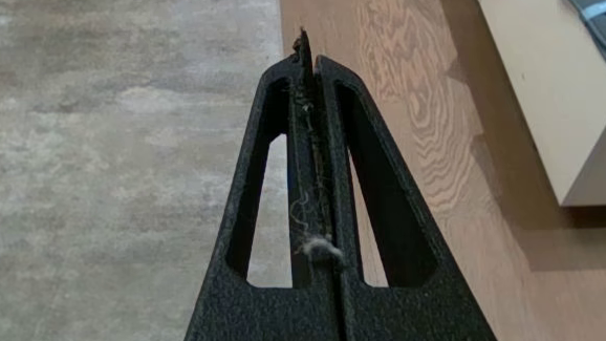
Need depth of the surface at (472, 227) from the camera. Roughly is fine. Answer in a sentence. The depth is 1.3 m.
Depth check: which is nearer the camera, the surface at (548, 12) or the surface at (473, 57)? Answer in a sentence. The surface at (548, 12) is closer.
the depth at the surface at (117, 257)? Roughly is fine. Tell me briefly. Close to 1.2 m.
